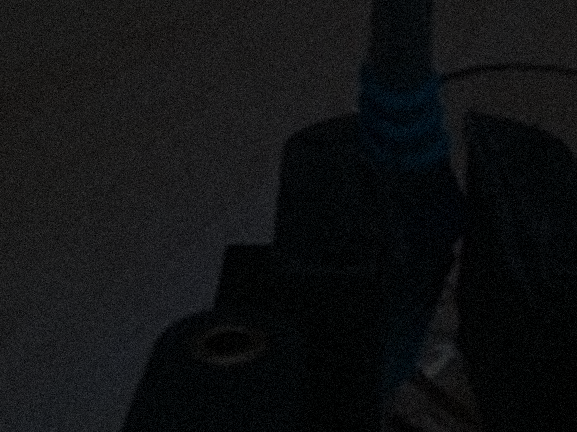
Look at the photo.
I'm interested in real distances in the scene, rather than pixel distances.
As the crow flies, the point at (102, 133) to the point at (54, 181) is 0.021 metres.
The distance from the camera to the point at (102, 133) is 0.280 metres.
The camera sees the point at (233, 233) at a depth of 0.266 metres.
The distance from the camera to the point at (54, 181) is 0.269 metres.
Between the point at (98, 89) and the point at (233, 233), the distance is 0.065 metres.
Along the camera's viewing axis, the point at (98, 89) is 0.289 metres out.
